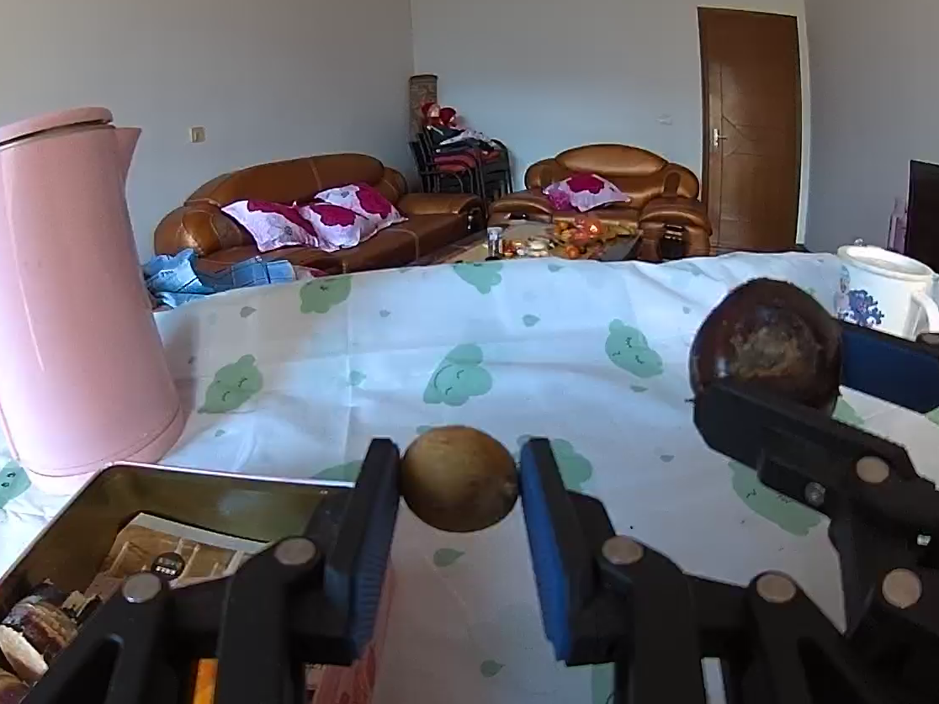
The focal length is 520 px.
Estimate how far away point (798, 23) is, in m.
2.988
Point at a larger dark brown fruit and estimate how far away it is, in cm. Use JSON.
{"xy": [770, 335], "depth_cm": 10.7}
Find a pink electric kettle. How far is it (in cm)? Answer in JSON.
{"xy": [78, 384], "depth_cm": 24.4}
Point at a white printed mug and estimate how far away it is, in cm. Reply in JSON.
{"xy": [883, 285], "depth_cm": 31.2}
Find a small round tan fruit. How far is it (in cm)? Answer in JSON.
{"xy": [457, 479], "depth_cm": 10.8}
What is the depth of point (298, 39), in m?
3.037
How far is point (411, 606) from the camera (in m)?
0.190
